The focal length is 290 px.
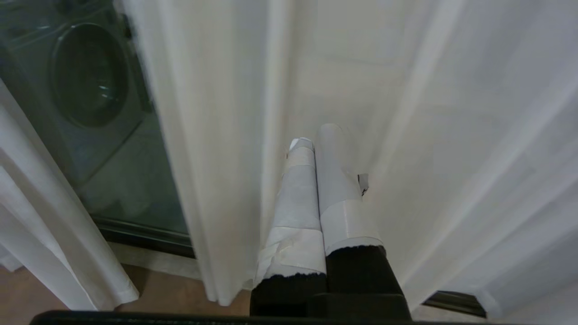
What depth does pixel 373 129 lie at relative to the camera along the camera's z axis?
52.4 centimetres

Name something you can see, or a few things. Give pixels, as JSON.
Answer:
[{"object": "washing machine", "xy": [90, 75]}]

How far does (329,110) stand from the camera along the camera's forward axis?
500mm

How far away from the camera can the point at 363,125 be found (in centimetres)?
52.0
